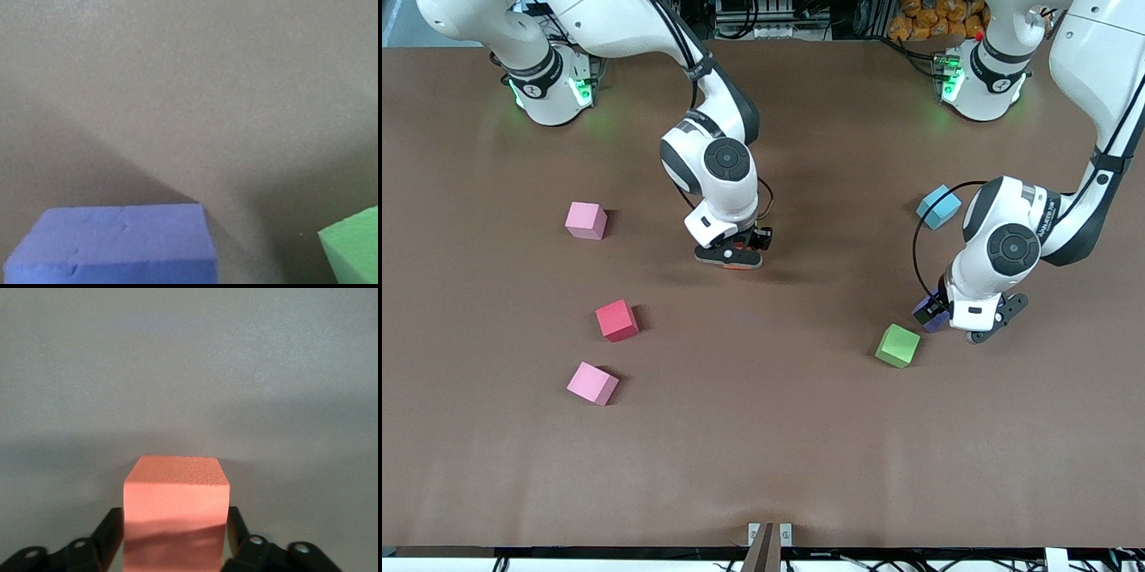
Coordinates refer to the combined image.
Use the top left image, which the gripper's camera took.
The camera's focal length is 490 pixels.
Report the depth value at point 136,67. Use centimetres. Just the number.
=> 18.6
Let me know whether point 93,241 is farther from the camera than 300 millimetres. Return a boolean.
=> false
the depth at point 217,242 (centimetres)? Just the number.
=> 19.7
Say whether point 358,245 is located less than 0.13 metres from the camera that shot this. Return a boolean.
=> false
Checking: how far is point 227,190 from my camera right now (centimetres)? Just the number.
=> 19.5
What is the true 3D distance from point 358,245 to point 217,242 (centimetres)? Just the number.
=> 5.2
